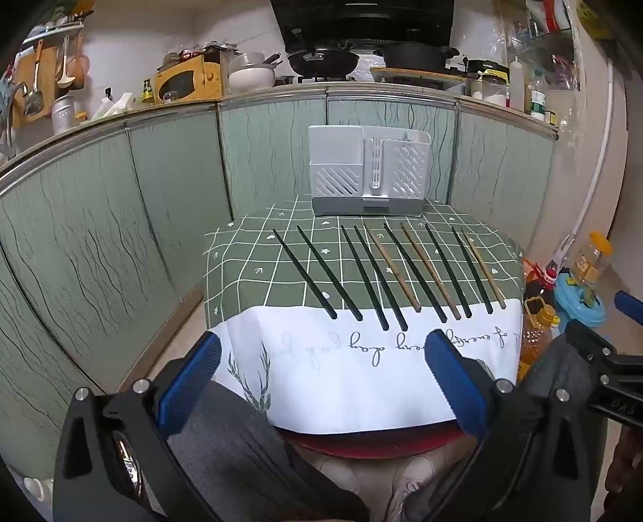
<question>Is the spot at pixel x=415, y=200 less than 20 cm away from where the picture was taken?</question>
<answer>no</answer>
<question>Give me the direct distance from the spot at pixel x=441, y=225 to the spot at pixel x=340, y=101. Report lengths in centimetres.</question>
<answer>55.6 cm</answer>
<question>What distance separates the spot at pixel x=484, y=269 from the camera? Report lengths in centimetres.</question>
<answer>34.7 cm</answer>
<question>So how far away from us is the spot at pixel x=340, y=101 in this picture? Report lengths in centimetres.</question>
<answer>69.9 cm</answer>
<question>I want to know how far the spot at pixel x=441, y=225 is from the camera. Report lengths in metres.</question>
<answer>0.469 m</answer>
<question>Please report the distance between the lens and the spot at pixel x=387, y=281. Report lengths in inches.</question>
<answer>13.0 in</answer>
